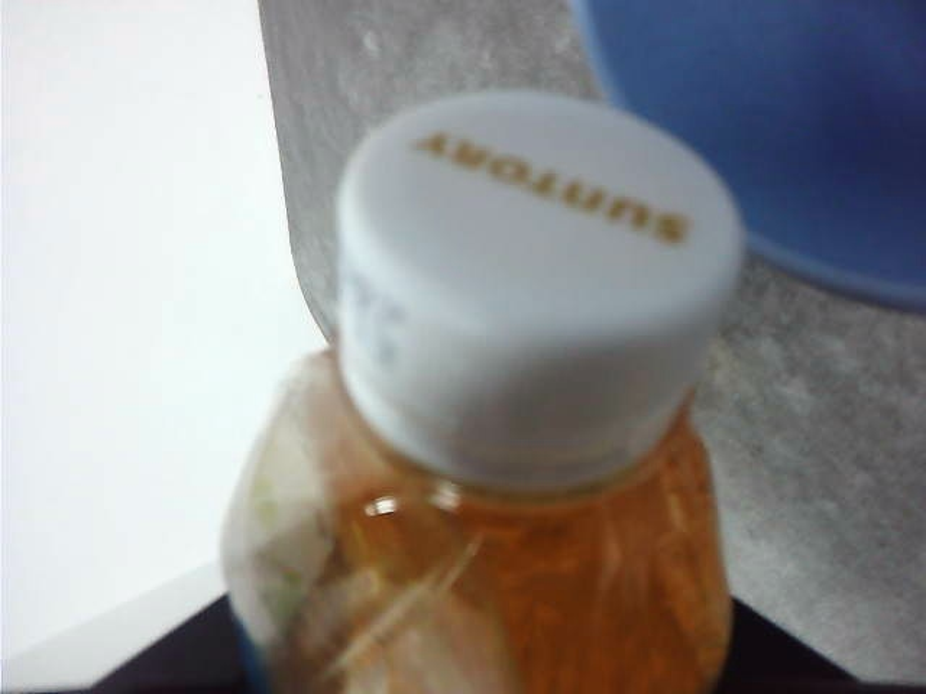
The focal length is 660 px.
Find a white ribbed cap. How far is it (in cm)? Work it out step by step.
Pixel: (541, 249)
Edges: (340, 293), (732, 287)
Size in pixels = sqrt((732 - 340)^2 + (293 - 287)^2) = 392 px
Real size: about 11.5 cm
Distance from the camera = focal length * real size / size in pixels = 660 * 11.5 / 392 = 19.4 cm
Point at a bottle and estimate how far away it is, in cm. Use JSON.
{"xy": [515, 557], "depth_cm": 15.7}
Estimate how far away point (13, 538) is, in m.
0.83
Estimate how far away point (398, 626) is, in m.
0.09
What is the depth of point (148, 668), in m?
0.07
